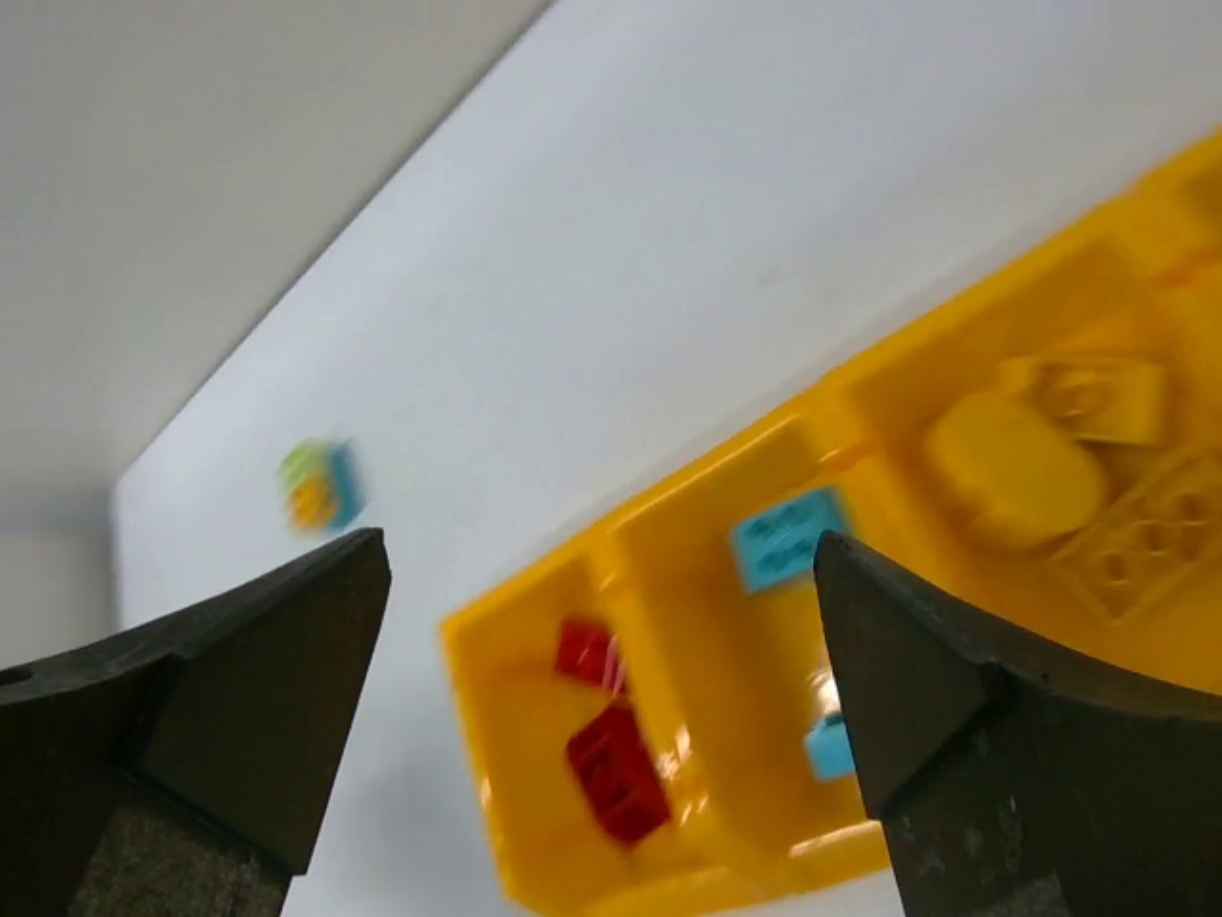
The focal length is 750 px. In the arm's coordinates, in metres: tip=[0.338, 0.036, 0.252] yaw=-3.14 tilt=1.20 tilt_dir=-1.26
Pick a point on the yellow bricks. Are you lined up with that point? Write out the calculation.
Yellow bricks: at (1070, 396)
Going straight down, the gripper lands at: (944, 589)
Error right in the image: about 0.060 m
Error up in the image: about 0.073 m
Image right, in the arm's axes = (cos(yaw), sin(yaw)) = (cos(-3.14), sin(-3.14)) = (-1.000, -0.002)
Image up, in the arm's axes = (-sin(yaw), cos(yaw)) = (0.002, -1.000)
Move = error right * image right + error up * image up = 0.060 * (-1.000, -0.002) + 0.073 * (0.002, -1.000) = (-0.060, -0.073) m
Goal = tip + move = (0.338, 0.036) + (-0.060, -0.073) = (0.278, -0.037) m
Length of the move = sqrt((-0.060)^2 + (-0.073)^2) = 0.094 m
Lined up (within 0.02 m)? 0.094 >= 0.02, so no
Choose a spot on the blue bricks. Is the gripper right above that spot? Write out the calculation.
Blue bricks: at (783, 541)
Going straight down, the gripper lands at: (944, 589)
Error right in the image: about -0.056 m
Error up in the image: about 0.021 m
Image right, in the arm's axes = (cos(yaw), sin(yaw)) = (cos(-3.14), sin(-3.14)) = (-1.000, -0.002)
Image up, in the arm's axes = (-sin(yaw), cos(yaw)) = (0.002, -1.000)
Move = error right * image right + error up * image up = -0.056 * (-1.000, -0.002) + 0.021 * (0.002, -1.000) = (0.056, -0.021) m
Goal = tip + move = (0.338, 0.036) + (0.056, -0.021) = (0.394, 0.015) m
Length of the move = sqrt(0.056^2 + (-0.021)^2) = 0.060 m
Lined up (within 0.02 m)? 0.060 >= 0.02, so no
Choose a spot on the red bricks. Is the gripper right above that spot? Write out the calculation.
Red bricks: at (611, 776)
Going straight down, the gripper lands at: (944, 589)
Error right in the image: about -0.152 m
Error up in the image: about -0.089 m
Image right, in the arm's axes = (cos(yaw), sin(yaw)) = (cos(-3.14), sin(-3.14)) = (-1.000, -0.002)
Image up, in the arm's axes = (-sin(yaw), cos(yaw)) = (0.002, -1.000)
Move = error right * image right + error up * image up = -0.152 * (-1.000, -0.002) + (-0.089) * (0.002, -1.000) = (0.152, 0.089) m
Goal = tip + move = (0.338, 0.036) + (0.152, 0.089) = (0.490, 0.125) m
Length of the move = sqrt(0.152^2 + 0.089^2) = 0.176 m
Lined up (within 0.02 m)? 0.176 >= 0.02, so no
